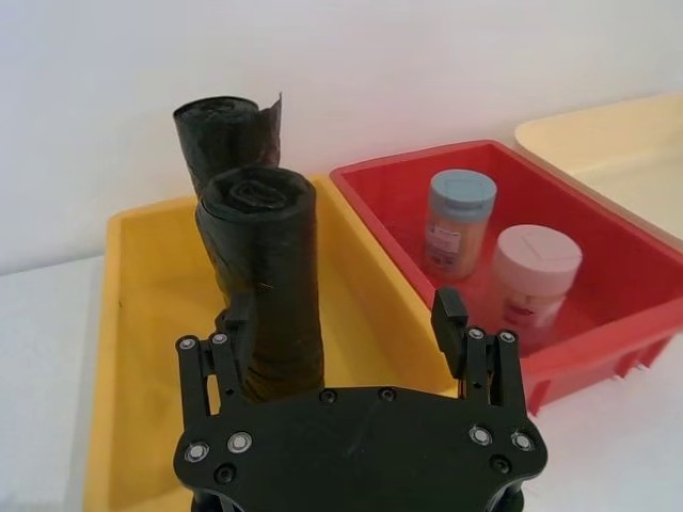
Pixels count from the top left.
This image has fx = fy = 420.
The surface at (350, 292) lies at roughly 364 mm from the camera.
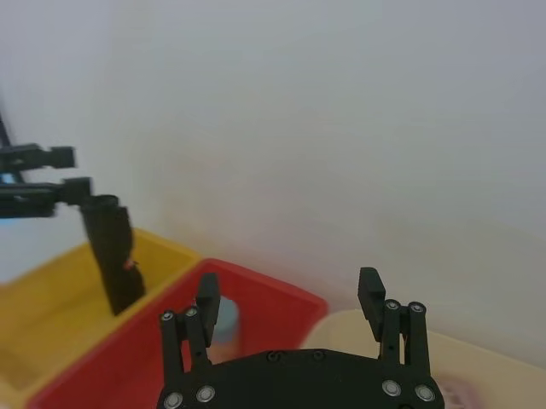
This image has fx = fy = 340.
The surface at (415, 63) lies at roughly 281 mm from the camera.
